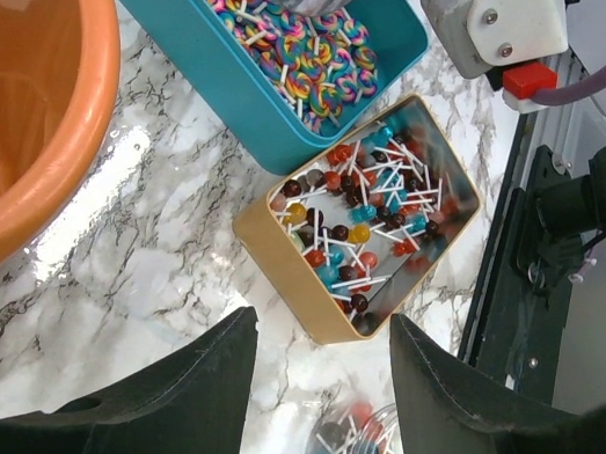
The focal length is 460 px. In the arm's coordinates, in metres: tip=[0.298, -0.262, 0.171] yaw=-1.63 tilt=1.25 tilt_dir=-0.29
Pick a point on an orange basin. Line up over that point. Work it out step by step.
Orange basin: pixel (42, 41)
Going straight down, the gripper lands at: (183, 362)
Gap right in the image ≈ -0.091 m
Gap up in the image ≈ 0.078 m
Image right, in the arm's axes = (cos(yaw), sin(yaw)) = (cos(-1.63), sin(-1.63)) = (-0.059, -0.998)
Image up, in the arm's axes = (-sin(yaw), cos(yaw)) = (0.998, -0.059)
Move = gap right × image right + gap up × image up = -0.091 × (-0.059, -0.998) + 0.078 × (0.998, -0.059) = (0.083, 0.086) m
Target = tip + move = (0.298, -0.262) + (0.083, 0.086) = (0.381, -0.176) m
Length of the move = √(0.083² + 0.086²) = 0.120 m
Lined up already (within 0.02 m)? 0.120 ≥ 0.02, so no
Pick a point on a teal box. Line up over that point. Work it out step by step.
Teal box: pixel (170, 12)
Going straight down, the gripper lands at: (183, 362)
Gap right in the image ≈ -0.041 m
Gap up in the image ≈ 0.202 m
Image right, in the arm's axes = (cos(yaw), sin(yaw)) = (cos(-1.63), sin(-1.63)) = (-0.059, -0.998)
Image up, in the arm's axes = (-sin(yaw), cos(yaw)) = (0.998, -0.059)
Move = gap right × image right + gap up × image up = -0.041 × (-0.059, -0.998) + 0.202 × (0.998, -0.059) = (0.204, 0.029) m
Target = tip + move = (0.298, -0.262) + (0.204, 0.029) = (0.502, -0.233) m
Length of the move = √(0.204² + 0.029²) = 0.206 m
Lined up already (within 0.02 m)? 0.206 ≥ 0.02, so no
